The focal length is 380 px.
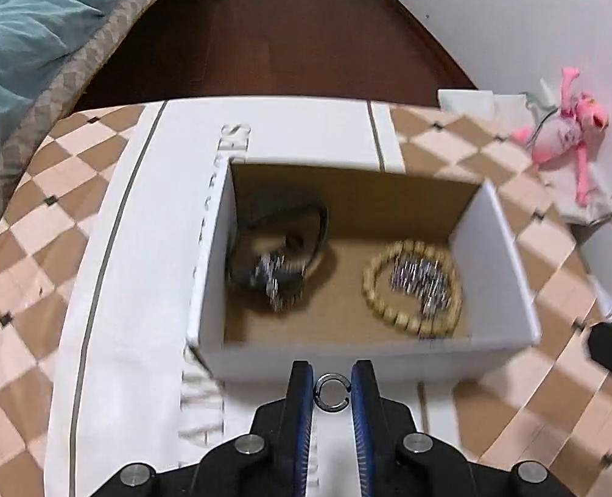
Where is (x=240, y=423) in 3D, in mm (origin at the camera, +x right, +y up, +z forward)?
(-40, -103, 203)

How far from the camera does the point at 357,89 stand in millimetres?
1257

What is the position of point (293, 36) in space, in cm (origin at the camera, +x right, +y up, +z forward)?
(-6.9, 94.9, 148.4)

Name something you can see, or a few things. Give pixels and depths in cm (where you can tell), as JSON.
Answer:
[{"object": "wooden bead bracelet", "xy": [412, 287]}, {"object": "small dark ring", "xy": [331, 391]}, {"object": "open white cardboard box", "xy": [363, 348]}, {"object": "table", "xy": [22, 348], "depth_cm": 21.1}, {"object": "black watch", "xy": [281, 250], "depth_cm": 27.2}]

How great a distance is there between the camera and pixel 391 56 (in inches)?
57.38

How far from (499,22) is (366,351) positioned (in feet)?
4.287

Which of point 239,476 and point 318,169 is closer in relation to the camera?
point 239,476

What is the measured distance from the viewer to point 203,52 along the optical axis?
1.361m

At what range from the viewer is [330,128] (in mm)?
365

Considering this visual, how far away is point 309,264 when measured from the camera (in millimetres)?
245

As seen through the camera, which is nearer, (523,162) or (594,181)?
(523,162)

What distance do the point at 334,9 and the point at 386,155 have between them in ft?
6.151

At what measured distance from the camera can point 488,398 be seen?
0.721 feet

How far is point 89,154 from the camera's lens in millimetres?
326

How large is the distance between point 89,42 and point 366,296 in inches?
24.94

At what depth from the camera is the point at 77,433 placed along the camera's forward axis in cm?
18.5

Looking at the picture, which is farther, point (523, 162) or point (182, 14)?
point (182, 14)

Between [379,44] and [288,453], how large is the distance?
1.780 m
